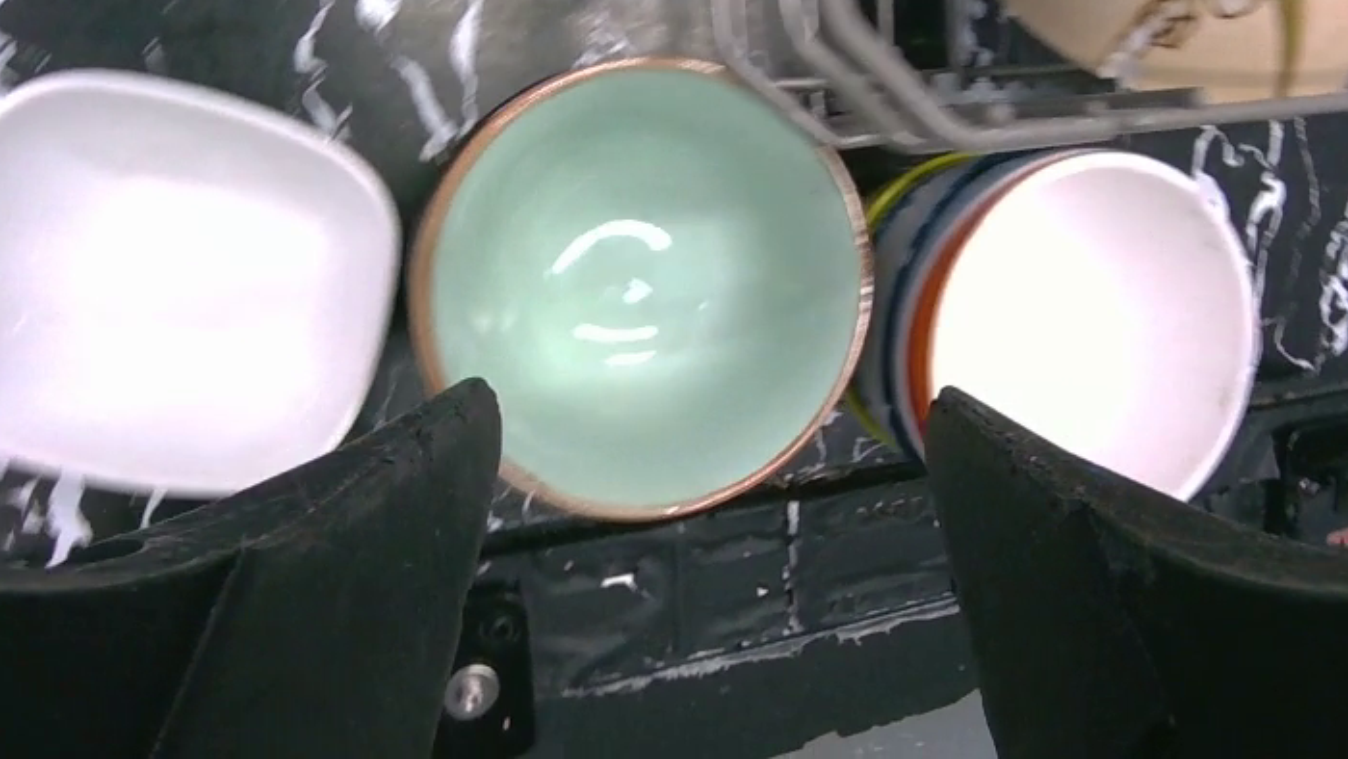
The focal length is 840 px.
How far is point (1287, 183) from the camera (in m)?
0.42
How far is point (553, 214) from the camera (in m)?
0.23
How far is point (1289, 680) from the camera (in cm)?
5.5
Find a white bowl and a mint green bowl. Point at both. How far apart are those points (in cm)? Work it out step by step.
White bowl: pixel (162, 237), depth ≈ 24.3 cm
Mint green bowl: pixel (638, 268), depth ≈ 25.0 cm
Offset across the image ≈ 14.0 cm
Depth offset = 25.0 − 24.3 = 0.7 cm
Total distance = √(offset across the image² + depth offset²) = √(14.0² + 0.7²) = 14.0 cm
